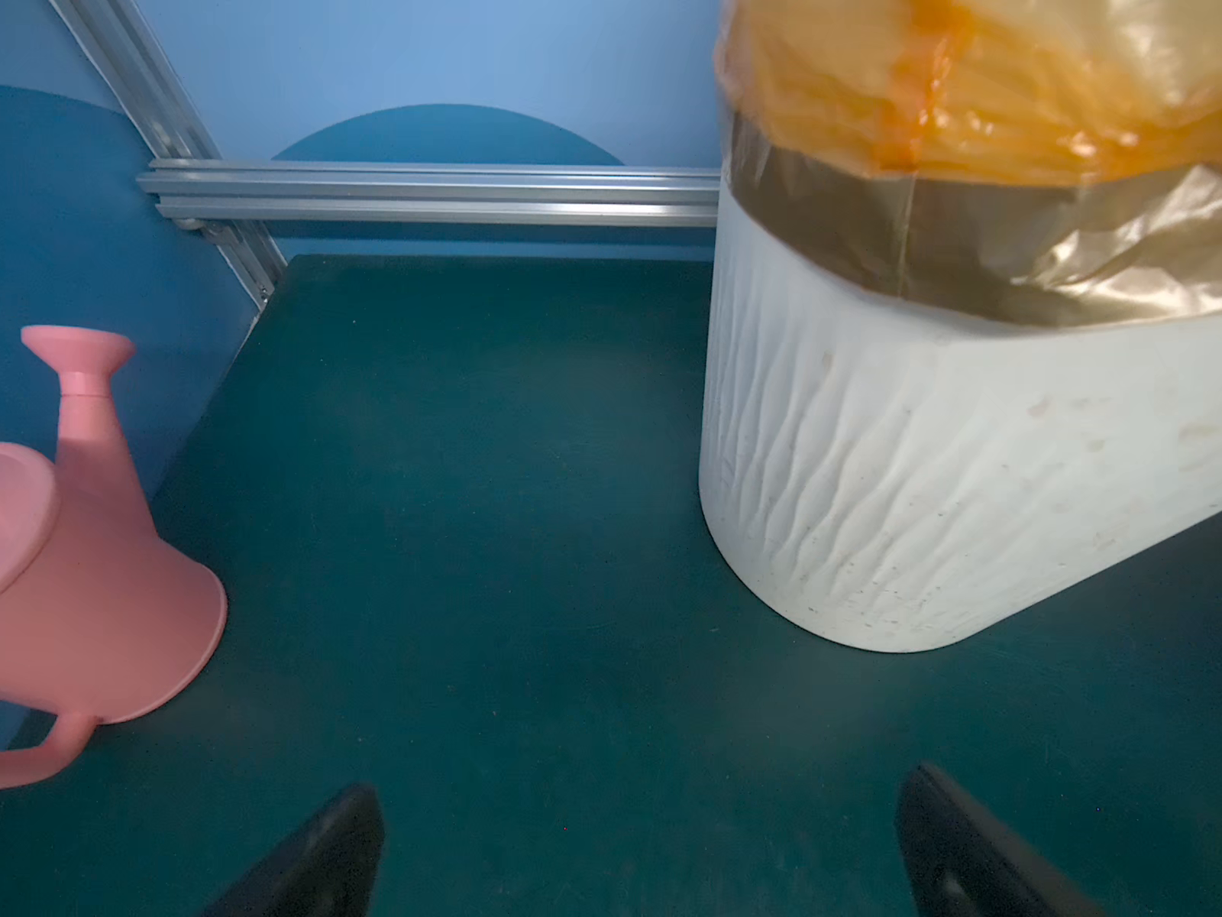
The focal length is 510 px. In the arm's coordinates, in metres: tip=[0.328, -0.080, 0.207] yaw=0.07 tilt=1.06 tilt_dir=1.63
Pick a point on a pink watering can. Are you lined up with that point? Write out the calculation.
Pink watering can: at (50, 573)
Going straight down, the gripper lands at: (617, 852)
Gap right in the picture: about -0.243 m
Gap up in the picture: about 0.092 m
Picture right, in the arm's axes = (cos(yaw), sin(yaw)) = (cos(0.07), sin(0.07)) = (0.998, 0.070)
Picture up, in the arm's axes = (-sin(yaw), cos(yaw)) = (-0.070, 0.998)
Move = gap right * picture right + gap up * picture up = -0.243 * (0.998, 0.070) + 0.092 * (-0.070, 0.998) = (-0.249, 0.075) m
New position = tip + move = (0.328, -0.080) + (-0.249, 0.075) = (0.079, -0.005) m
Distance to move = sqrt((-0.249)^2 + 0.075^2) = 0.260 m
Lined up (within 0.02 m)? 0.260 >= 0.02, so no
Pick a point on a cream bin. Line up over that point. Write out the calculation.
Cream bin: at (940, 478)
Going straight down, the gripper lands at: (617, 852)
Gap right in the picture: about 0.106 m
Gap up in the picture: about 0.093 m
Picture right, in the arm's axes = (cos(yaw), sin(yaw)) = (cos(0.07), sin(0.07)) = (0.998, 0.070)
Picture up, in the arm's axes = (-sin(yaw), cos(yaw)) = (-0.070, 0.998)
Move = gap right * picture right + gap up * picture up = 0.106 * (0.998, 0.070) + 0.093 * (-0.070, 0.998) = (0.099, 0.100) m
New position = tip + move = (0.328, -0.080) + (0.099, 0.100) = (0.427, 0.020) m
Distance to move = sqrt(0.099^2 + 0.100^2) = 0.141 m
Lined up before the move (within 0.02 m)? 0.141 >= 0.02, so no
